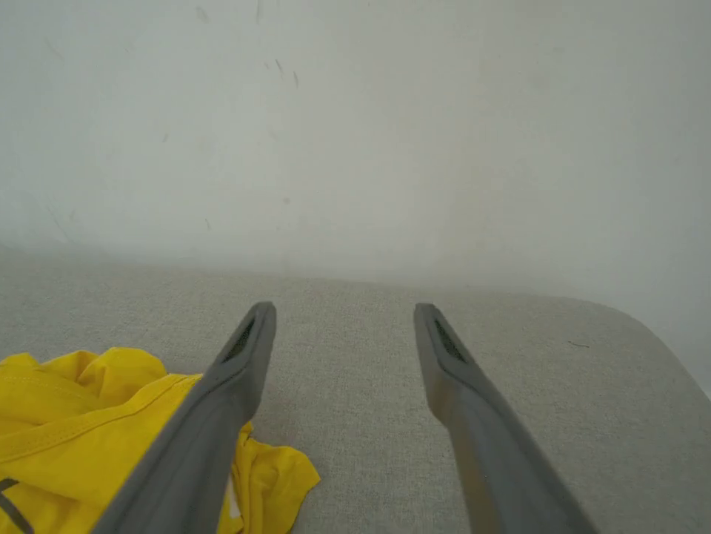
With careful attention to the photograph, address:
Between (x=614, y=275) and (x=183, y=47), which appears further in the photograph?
(x=614, y=275)

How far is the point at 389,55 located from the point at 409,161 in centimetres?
11.7

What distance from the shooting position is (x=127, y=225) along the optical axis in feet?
1.817

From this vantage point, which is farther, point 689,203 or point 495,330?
point 689,203

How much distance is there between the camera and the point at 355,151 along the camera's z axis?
446 mm

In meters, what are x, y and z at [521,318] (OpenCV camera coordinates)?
(0.169, 0.053, 0.380)

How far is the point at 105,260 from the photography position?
602 millimetres

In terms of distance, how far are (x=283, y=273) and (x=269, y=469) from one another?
0.374m

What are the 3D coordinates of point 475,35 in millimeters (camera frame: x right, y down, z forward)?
(119, -230, 362)

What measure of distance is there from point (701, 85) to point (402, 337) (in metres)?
0.398

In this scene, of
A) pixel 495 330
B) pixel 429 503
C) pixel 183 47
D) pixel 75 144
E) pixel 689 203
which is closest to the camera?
pixel 429 503

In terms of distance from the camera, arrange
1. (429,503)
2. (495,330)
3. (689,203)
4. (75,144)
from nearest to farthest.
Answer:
(429,503) < (495,330) < (689,203) < (75,144)

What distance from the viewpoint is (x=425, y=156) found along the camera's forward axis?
44.0 cm

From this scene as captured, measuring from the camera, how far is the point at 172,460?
61 mm

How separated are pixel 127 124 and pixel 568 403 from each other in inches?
22.46

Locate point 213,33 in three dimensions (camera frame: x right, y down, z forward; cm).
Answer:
(-15.3, -25.2, 38.6)

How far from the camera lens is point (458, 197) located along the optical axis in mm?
467

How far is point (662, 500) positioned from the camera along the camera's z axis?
0.763 feet

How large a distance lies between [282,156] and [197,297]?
20.2 cm

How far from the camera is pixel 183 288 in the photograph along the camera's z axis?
39.8cm

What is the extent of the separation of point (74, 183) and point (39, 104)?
11.3cm

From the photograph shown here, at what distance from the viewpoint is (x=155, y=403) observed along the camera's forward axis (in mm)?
197

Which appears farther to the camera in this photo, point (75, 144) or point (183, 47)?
point (75, 144)
